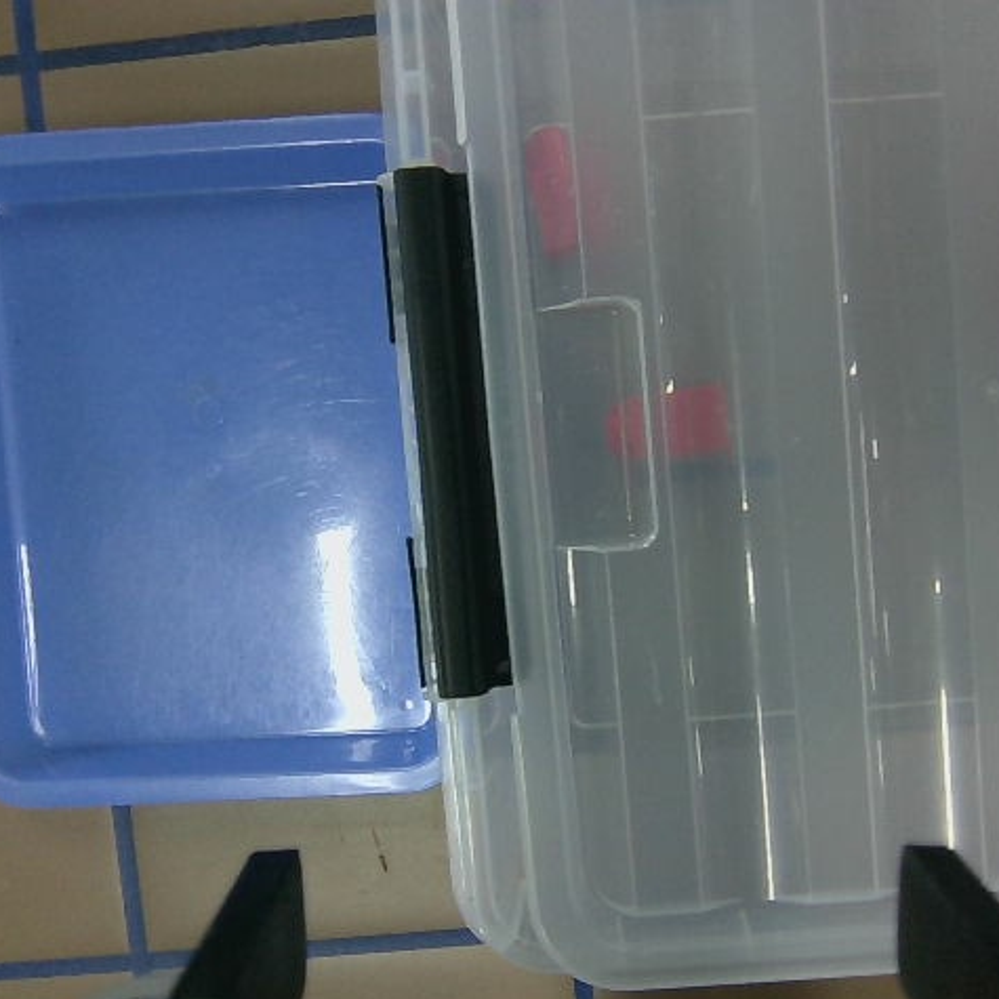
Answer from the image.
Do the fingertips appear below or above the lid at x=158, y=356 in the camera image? Below.
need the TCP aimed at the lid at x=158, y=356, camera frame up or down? Up.
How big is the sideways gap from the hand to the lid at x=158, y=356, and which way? Left 20.5 centimeters.
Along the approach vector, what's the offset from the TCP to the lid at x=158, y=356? Roughly 35.5 centimeters.
